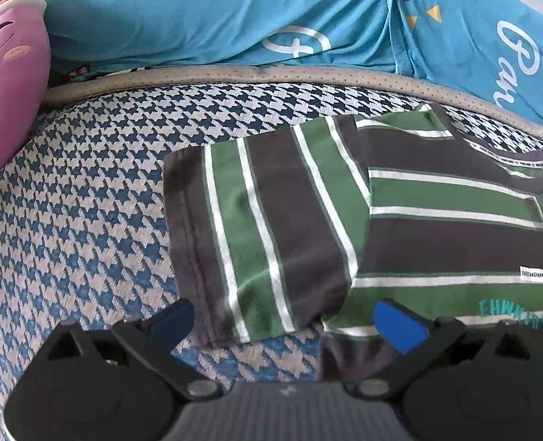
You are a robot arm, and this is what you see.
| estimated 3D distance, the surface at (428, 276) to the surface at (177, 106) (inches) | 11.1 |
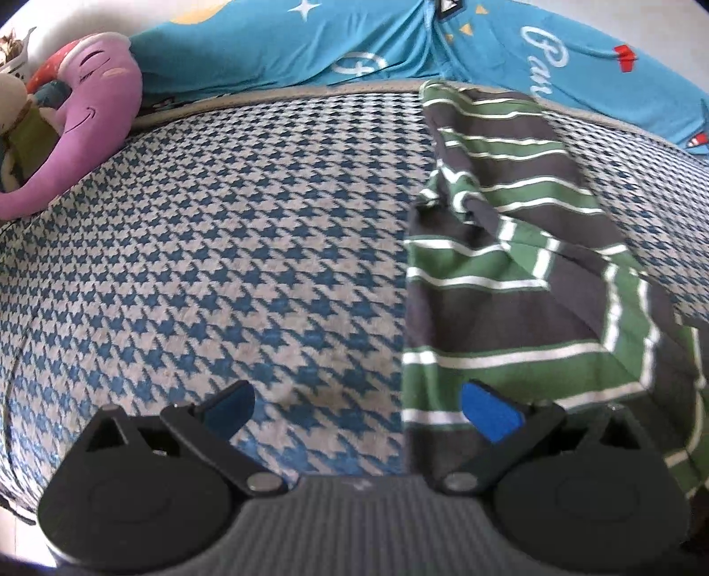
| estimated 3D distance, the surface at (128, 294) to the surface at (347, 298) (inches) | 6.5 |
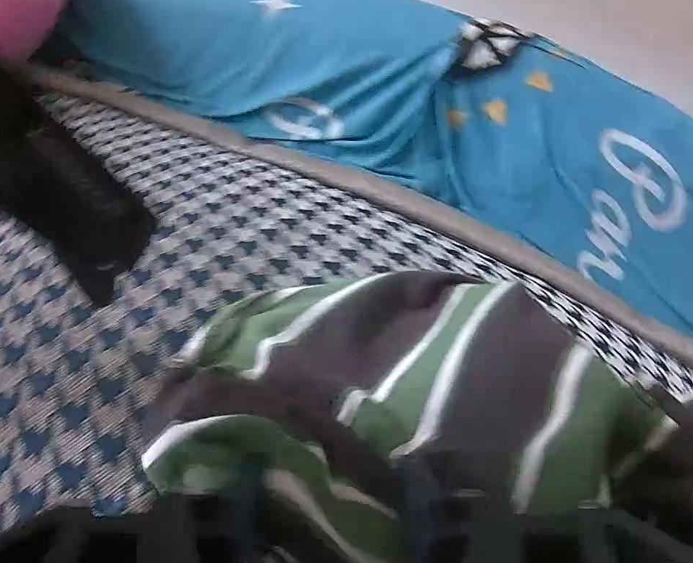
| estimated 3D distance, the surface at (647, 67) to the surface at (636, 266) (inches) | 7.8 |
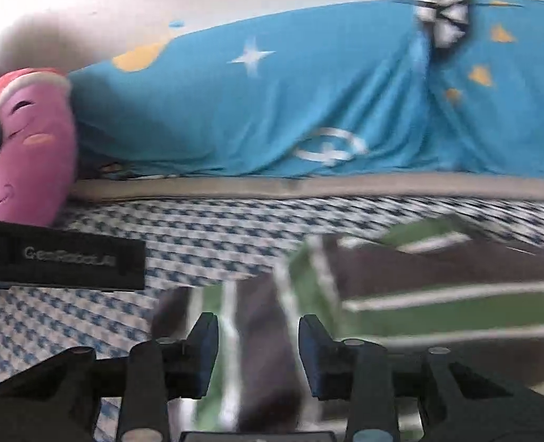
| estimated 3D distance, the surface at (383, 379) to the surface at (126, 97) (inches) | 19.8 |
